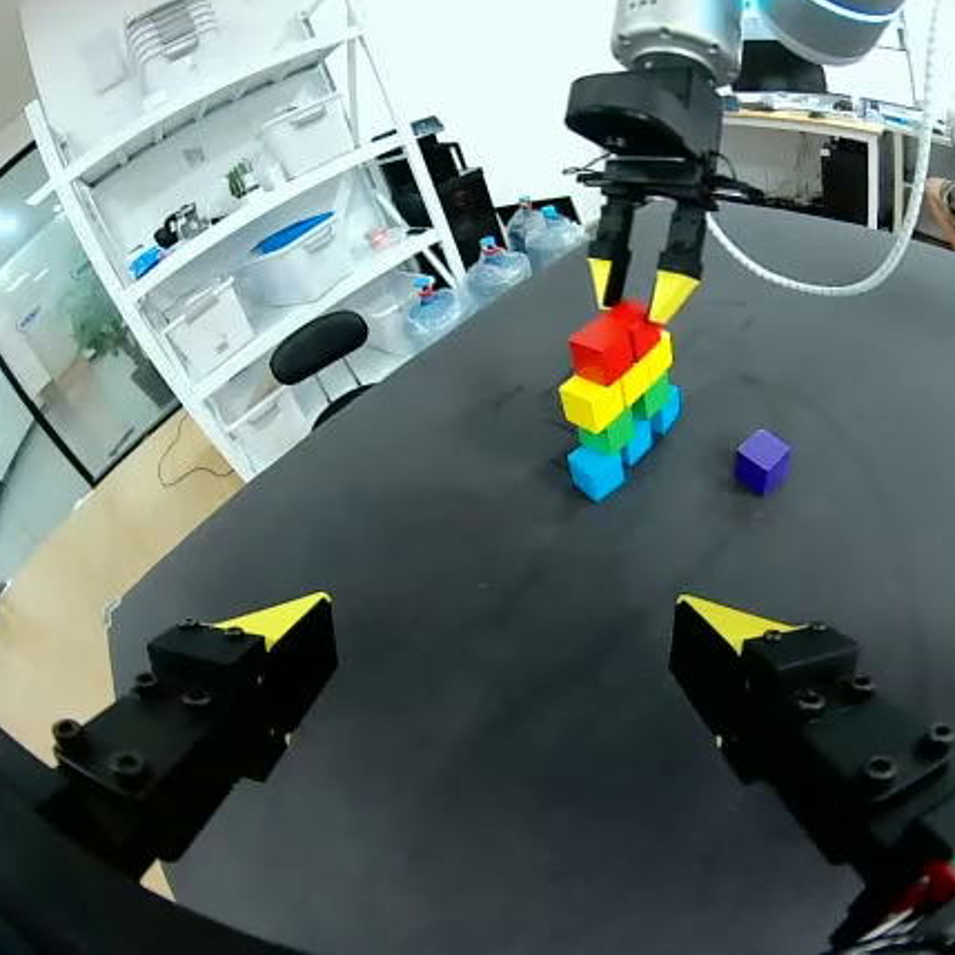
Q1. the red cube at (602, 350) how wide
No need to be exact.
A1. 4 centimeters

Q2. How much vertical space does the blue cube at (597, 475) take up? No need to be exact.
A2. 3 centimeters

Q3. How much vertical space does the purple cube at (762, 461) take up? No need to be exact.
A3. 3 centimeters

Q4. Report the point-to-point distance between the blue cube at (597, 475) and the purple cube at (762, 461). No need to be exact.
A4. 12 centimeters

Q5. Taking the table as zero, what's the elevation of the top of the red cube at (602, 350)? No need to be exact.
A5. 12 centimeters

